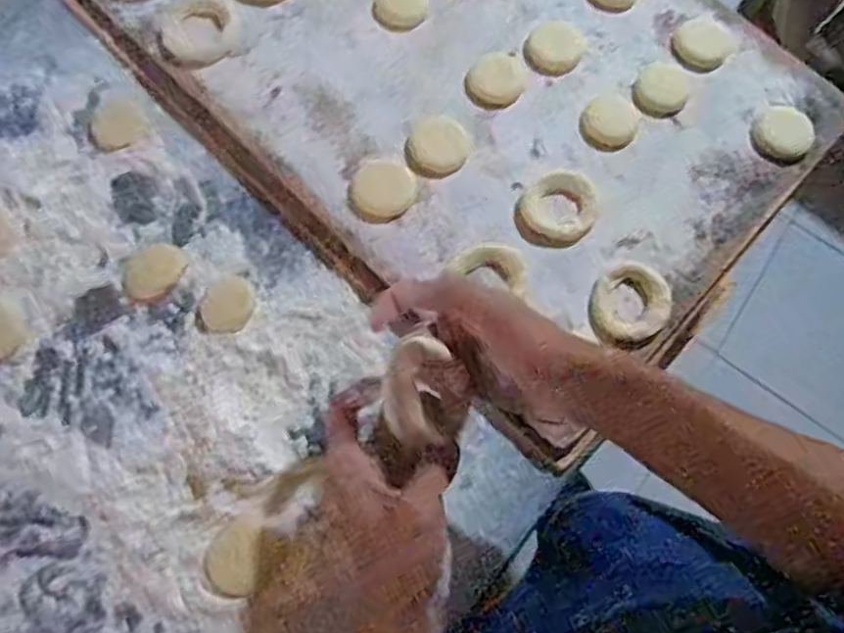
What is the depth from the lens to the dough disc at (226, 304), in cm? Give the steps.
Edge pixels: (197, 305), (256, 305)
Actual size across the line of sight ≈ 4.5 cm
Size in pixels = 256 - 197 = 59 px
Focal length ≈ 700 px
Distance from the camera = focal length * actual size / size in pixels = 700 * 4.5 / 59 = 53.4 cm
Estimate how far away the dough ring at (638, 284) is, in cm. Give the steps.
Edge pixels: (587, 304), (673, 304)
Actual size across the line of sight ≈ 6.5 cm
Size in pixels = 673 - 587 = 86 px
Distance from the camera = focal length * actual size / size in pixels = 700 * 6.5 / 86 = 52.9 cm
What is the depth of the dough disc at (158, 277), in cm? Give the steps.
Edge pixels: (121, 268), (186, 268)
Actual size across the line of sight ≈ 5.0 cm
Size in pixels = 186 - 121 = 65 px
Distance from the camera = focal length * actual size / size in pixels = 700 * 5.0 / 65 = 53.8 cm
